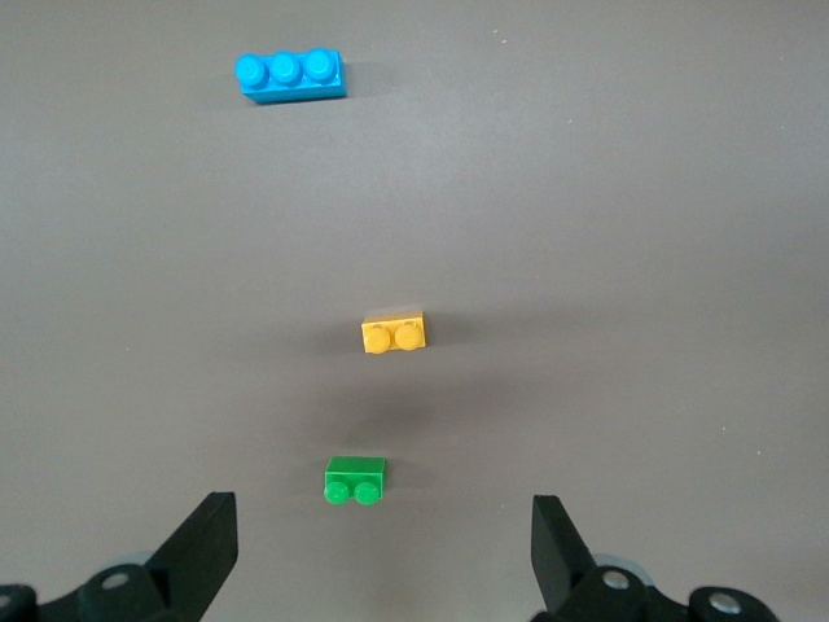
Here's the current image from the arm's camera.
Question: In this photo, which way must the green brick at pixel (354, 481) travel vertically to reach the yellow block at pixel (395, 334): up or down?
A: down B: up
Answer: B

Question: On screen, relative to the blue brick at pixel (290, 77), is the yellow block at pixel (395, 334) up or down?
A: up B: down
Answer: B

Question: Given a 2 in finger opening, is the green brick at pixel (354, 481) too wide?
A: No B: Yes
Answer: B

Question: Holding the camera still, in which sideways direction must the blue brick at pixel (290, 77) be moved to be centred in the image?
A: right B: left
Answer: A

